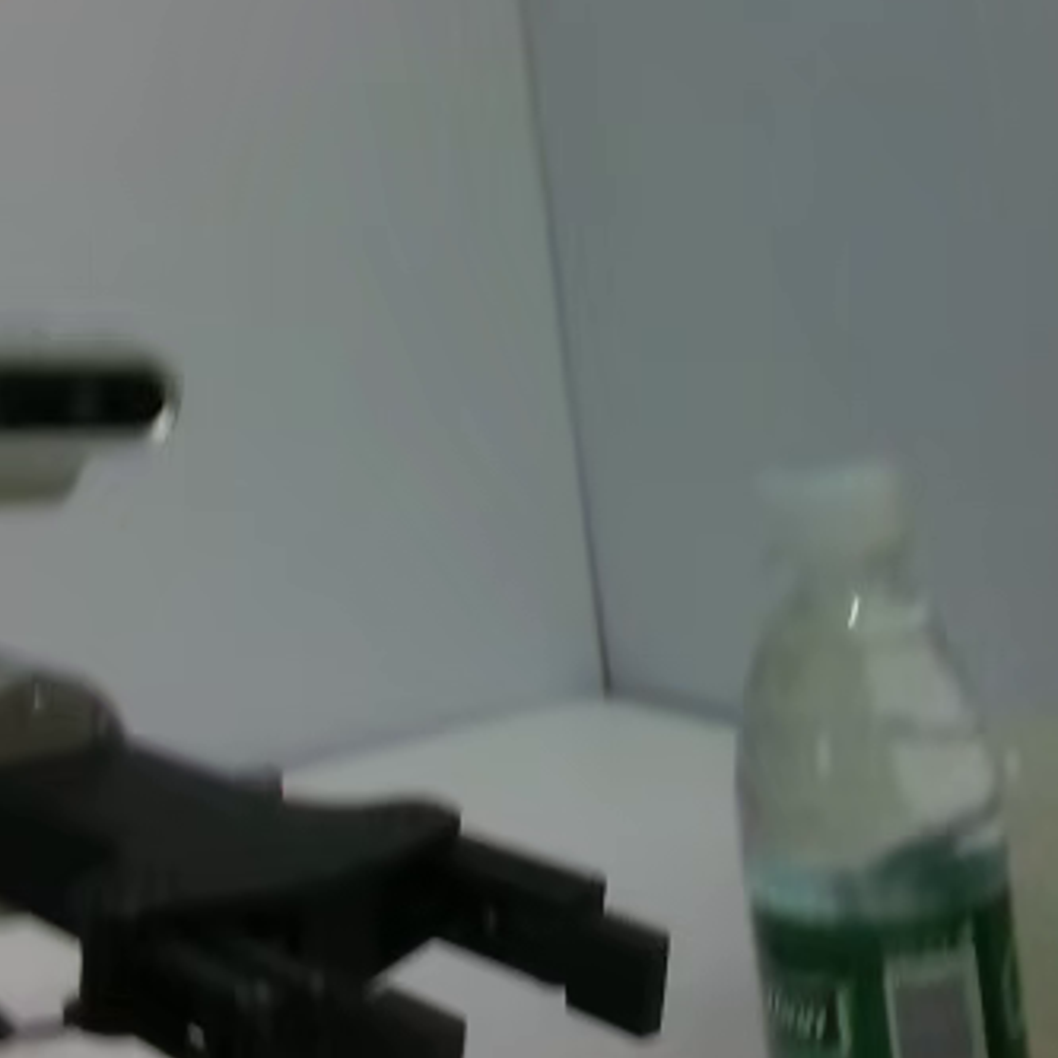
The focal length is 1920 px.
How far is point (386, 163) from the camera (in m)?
0.986
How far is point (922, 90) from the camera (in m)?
0.772
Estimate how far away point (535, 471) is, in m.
1.024
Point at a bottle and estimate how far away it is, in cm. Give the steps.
Location: (888, 891)
Opposite edges: (741, 817), (1007, 792)
Span in pixels = √((1007 − 741)² + (817 − 792)²) = 267 px
Physical span ≈ 6.0 cm
Depth = focal length × physical span / span in pixels = 1920 × 6.0 / 267 = 43.1 cm
